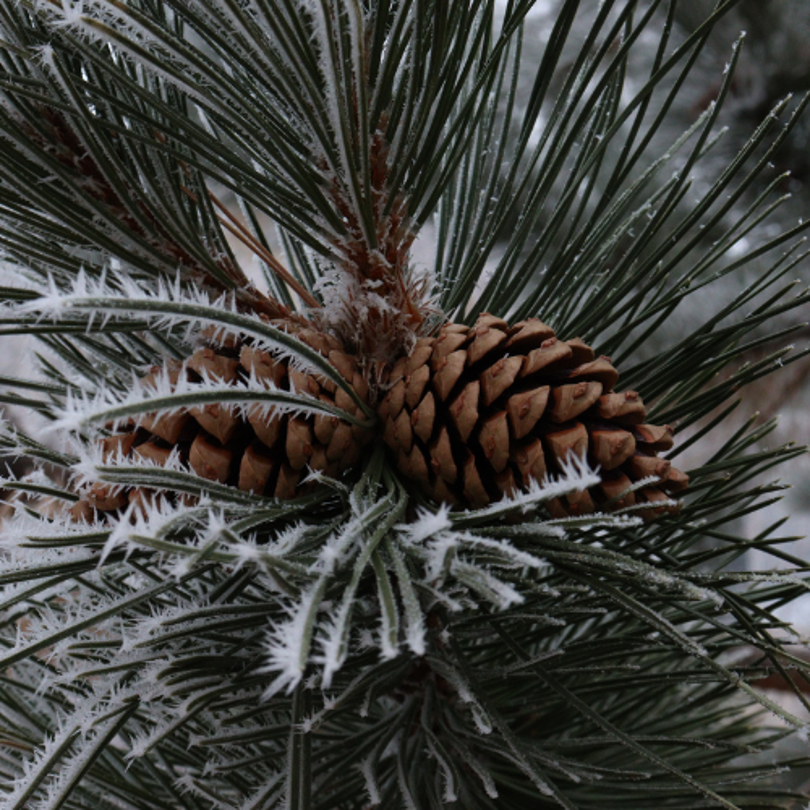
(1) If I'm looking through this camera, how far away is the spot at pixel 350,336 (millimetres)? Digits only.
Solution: 277
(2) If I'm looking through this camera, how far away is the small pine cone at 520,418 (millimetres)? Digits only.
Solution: 251
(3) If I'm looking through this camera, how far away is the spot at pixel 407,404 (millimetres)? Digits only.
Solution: 262
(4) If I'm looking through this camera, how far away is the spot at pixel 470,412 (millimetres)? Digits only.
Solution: 252
